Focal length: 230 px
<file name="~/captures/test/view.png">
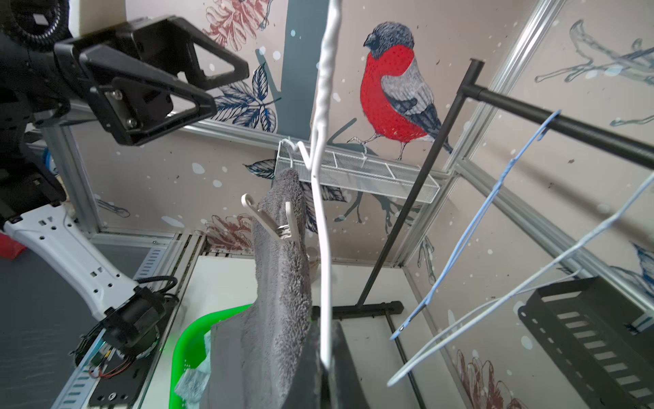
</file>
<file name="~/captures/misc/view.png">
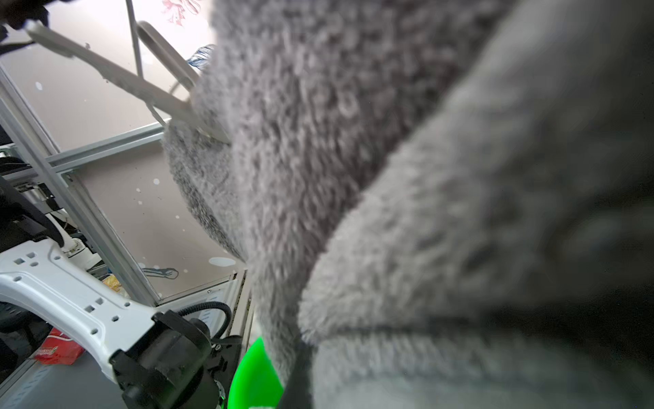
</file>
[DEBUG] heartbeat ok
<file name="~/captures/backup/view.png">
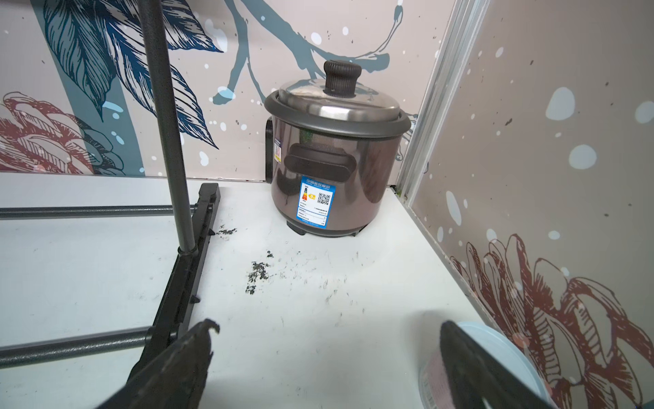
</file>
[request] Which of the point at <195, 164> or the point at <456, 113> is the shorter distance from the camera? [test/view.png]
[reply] The point at <456, 113>.
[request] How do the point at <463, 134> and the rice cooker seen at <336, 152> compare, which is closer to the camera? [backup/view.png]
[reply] The rice cooker seen at <336, 152>.
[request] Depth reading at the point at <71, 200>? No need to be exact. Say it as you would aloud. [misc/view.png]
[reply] Nineteen inches.
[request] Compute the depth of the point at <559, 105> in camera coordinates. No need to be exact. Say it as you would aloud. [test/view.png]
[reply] Nineteen inches.
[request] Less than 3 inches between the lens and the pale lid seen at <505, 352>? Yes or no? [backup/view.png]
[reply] No.
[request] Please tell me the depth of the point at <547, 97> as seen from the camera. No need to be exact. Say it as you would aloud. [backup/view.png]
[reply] Eleven inches.
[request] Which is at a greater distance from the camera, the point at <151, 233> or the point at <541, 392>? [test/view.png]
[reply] The point at <151, 233>.
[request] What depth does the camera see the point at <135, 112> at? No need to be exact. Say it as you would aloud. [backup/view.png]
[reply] Sixteen inches.
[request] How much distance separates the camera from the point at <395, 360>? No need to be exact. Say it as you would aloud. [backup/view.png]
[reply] Nine inches.
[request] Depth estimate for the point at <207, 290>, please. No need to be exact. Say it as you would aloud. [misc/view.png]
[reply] Twenty-three inches.
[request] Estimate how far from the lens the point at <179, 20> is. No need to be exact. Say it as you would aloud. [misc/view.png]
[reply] Seventeen inches.
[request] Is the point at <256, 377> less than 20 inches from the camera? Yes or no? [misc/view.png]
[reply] Yes.
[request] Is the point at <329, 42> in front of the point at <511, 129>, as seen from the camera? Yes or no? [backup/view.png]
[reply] No.
